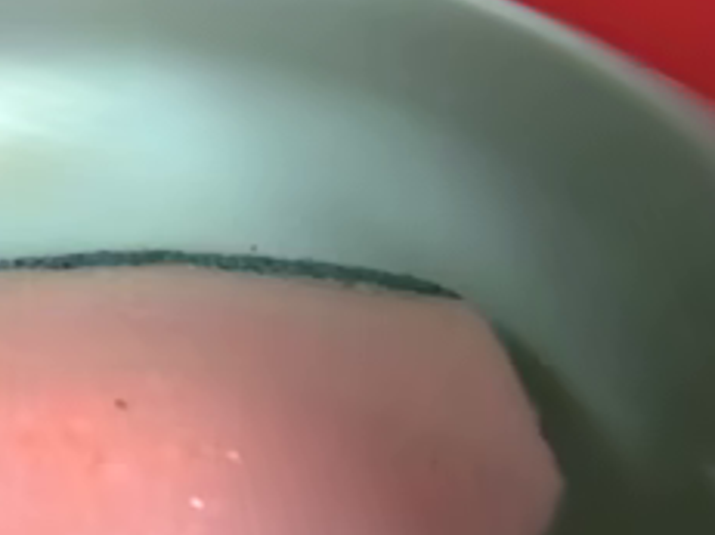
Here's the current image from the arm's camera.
Q: Seen from the camera, which is farther off, the surface at (131, 81) or the surface at (605, 502)?
A: The surface at (605, 502)
Q: If you measured straight from the surface at (1, 230) to the surface at (246, 174) with a ruler, what would you get?
A: 24 mm
Q: Is the surface at (94, 443) farther from the camera than the surface at (713, 310)? Answer yes or no.
A: No
Q: What is the distance between the camera and the surface at (419, 81)?
A: 100 mm
